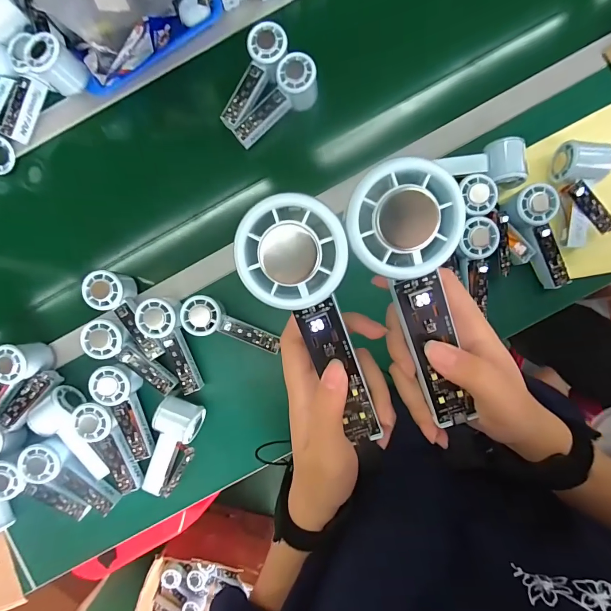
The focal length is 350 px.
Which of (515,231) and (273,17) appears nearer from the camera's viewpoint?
(515,231)

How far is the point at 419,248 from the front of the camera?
18.0 cm

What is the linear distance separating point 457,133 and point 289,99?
31.1 cm

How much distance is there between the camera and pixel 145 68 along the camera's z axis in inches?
22.37

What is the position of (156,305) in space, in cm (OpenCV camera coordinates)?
(-21.4, 0.2, 50.9)

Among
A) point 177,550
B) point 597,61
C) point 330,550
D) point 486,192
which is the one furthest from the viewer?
point 177,550

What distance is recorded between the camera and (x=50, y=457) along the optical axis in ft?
1.67

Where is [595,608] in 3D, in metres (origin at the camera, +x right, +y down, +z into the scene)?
(0.143, 0.149, 0.167)

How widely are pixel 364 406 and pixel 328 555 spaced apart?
0.12 m

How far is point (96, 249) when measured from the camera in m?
1.28

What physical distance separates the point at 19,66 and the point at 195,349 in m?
0.49

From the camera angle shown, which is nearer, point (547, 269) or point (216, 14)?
point (547, 269)

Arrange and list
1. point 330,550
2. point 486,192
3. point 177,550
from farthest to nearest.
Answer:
point 177,550 > point 486,192 > point 330,550

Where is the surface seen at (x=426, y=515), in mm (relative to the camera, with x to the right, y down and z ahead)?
(87, 151, 248)

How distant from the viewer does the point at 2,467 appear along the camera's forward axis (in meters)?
0.51

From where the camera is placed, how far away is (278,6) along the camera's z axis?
594 mm

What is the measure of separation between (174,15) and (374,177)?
60.9 cm

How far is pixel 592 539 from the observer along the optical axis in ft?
0.73

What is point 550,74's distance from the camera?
0.58m

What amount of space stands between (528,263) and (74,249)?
131.0 centimetres

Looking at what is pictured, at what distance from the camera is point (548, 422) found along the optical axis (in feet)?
0.74

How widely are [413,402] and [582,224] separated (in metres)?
0.48

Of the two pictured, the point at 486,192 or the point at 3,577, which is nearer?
the point at 486,192
